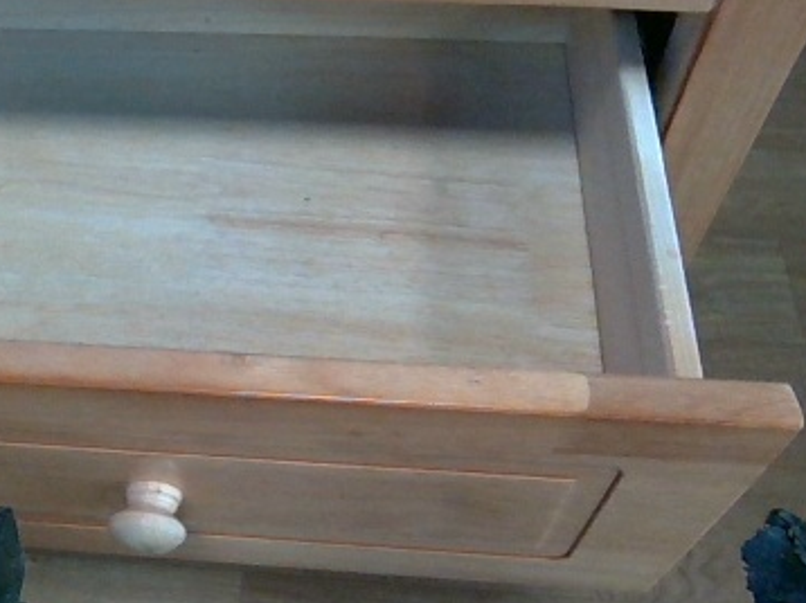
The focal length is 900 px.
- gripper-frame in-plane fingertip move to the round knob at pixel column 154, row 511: left by 5 centimeters / down by 13 centimeters
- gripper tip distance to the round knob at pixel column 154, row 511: 20 centimeters
